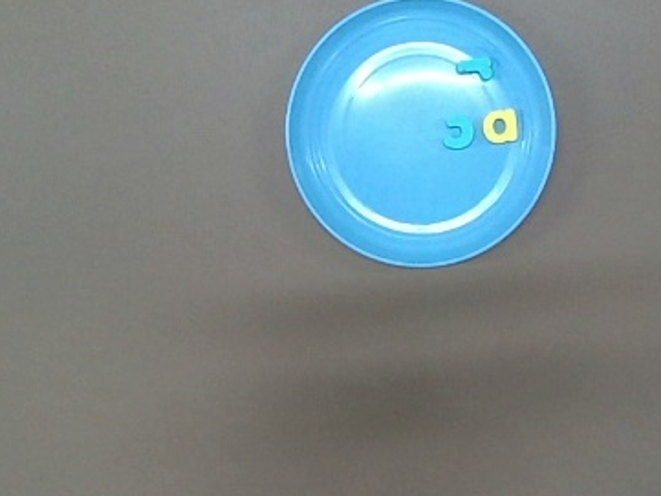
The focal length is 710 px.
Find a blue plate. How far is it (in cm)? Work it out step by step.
Position in the image: (422, 107)
Edges: (325, 226), (517, 35)
Apparent size = √((517 − 325)² + (226 − 35)²) = 271 px
Actual size ≈ 19.8 cm
Depth = focal length × actual size ÷ apparent size = 710 × 19.8 ÷ 271 = 51.9 cm
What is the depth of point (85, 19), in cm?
53.8
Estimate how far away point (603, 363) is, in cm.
56.8
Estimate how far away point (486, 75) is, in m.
0.526
